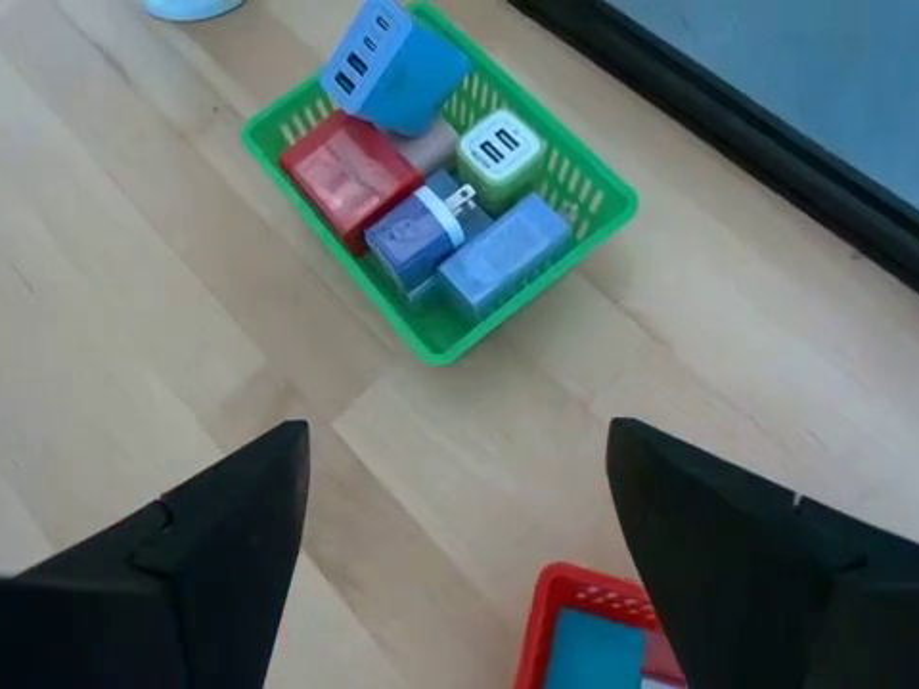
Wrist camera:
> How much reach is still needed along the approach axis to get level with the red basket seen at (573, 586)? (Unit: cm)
8.8 cm.
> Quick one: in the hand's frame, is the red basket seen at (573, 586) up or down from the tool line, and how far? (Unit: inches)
4.3 in down.
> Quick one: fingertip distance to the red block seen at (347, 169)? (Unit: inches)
7.8 in.
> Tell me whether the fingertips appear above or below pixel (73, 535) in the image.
Above.
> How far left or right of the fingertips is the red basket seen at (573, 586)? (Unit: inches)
2.0 in to the right.
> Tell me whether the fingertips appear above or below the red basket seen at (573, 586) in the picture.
Above.
